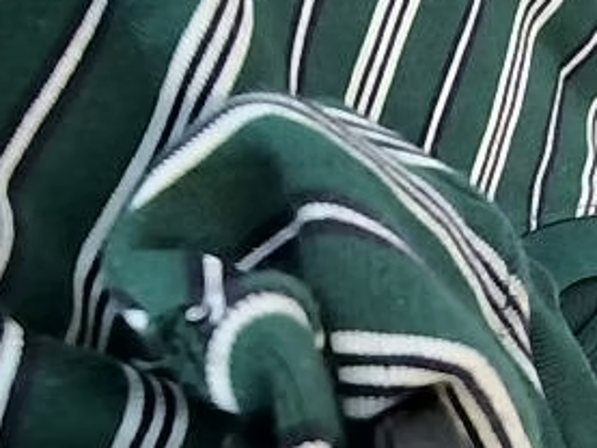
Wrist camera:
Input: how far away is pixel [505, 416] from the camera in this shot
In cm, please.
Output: 7.6 centimeters
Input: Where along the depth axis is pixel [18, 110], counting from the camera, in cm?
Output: 9.8 centimeters
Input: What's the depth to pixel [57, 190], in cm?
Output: 10.0 centimeters
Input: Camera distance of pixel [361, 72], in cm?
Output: 14.7 centimeters
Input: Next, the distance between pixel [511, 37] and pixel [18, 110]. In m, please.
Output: 0.127 meters
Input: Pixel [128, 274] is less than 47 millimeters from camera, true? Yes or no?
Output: No
